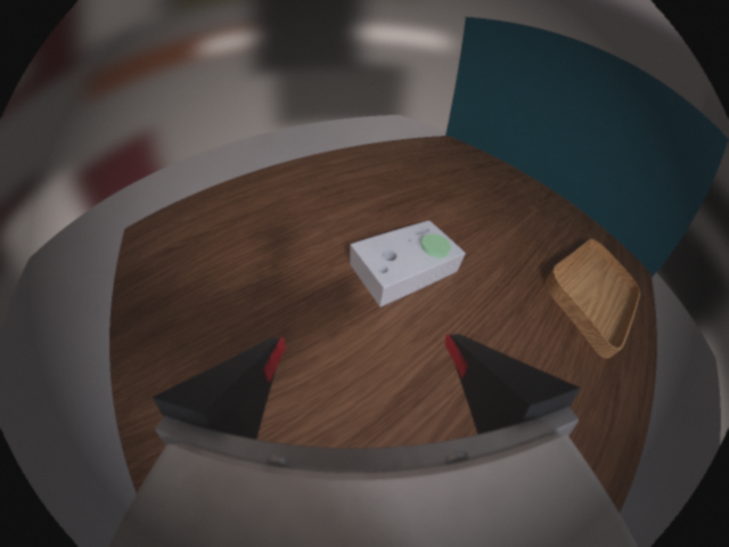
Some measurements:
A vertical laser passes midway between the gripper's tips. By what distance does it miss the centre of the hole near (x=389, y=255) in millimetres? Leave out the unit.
163
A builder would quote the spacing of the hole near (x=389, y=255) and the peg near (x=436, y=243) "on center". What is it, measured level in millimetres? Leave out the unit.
62
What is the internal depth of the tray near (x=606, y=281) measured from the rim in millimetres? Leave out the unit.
21
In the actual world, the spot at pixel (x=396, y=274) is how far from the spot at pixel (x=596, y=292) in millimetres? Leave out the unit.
385
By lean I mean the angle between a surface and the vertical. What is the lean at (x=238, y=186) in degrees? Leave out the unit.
90
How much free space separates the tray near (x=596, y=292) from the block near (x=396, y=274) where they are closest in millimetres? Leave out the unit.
158
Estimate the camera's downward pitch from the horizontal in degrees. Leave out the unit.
47
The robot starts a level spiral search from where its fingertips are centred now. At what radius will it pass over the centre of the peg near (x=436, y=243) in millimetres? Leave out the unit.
201
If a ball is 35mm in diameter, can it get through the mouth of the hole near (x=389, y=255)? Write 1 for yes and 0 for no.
0
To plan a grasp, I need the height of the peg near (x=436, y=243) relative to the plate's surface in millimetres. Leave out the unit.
7
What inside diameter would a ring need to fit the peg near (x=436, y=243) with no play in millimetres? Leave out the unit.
37
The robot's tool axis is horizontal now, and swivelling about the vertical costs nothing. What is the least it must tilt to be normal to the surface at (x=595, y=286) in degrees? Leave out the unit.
90
